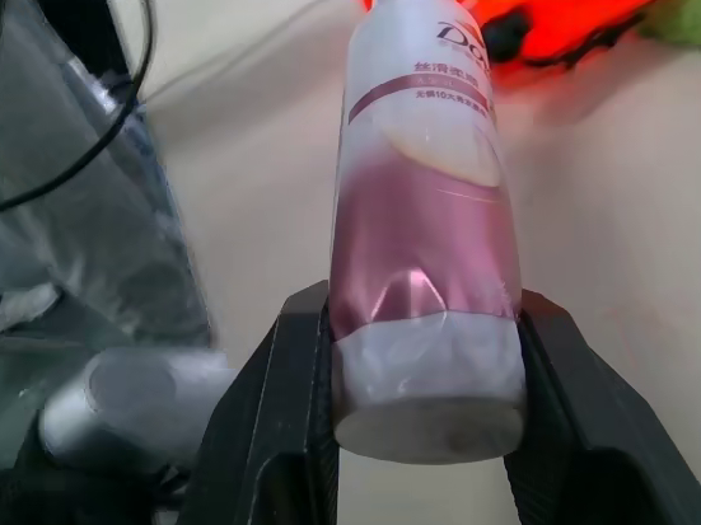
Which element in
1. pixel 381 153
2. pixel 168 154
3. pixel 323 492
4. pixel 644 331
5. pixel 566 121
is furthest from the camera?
pixel 168 154

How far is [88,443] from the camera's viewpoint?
0.335 metres

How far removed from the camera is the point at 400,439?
0.228 feet

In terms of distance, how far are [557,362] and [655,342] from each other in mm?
84

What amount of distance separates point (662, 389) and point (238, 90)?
0.254 metres

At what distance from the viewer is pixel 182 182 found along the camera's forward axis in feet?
0.845

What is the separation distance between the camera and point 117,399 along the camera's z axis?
0.340m

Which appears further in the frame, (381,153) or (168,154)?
(168,154)

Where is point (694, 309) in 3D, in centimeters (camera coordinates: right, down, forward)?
(9.2, 1.3, 13.1)

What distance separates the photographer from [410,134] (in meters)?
0.086

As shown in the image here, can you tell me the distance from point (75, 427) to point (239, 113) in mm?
237

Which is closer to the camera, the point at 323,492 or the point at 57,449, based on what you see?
the point at 323,492

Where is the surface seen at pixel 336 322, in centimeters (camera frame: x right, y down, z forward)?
(-0.2, 0.9, 7.3)

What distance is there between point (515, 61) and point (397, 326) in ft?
0.614

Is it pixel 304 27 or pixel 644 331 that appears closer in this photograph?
pixel 644 331

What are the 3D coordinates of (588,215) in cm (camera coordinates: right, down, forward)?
(7.6, -1.5, 15.9)

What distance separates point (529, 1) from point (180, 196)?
17.9cm

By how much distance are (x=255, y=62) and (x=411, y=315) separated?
27.4cm

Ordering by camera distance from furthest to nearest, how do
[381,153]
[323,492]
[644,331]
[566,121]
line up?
[566,121]
[644,331]
[381,153]
[323,492]

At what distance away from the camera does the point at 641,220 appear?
0.498ft

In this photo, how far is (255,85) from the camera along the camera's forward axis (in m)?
0.286

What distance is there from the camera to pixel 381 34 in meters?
0.112

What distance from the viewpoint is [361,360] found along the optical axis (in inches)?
2.61
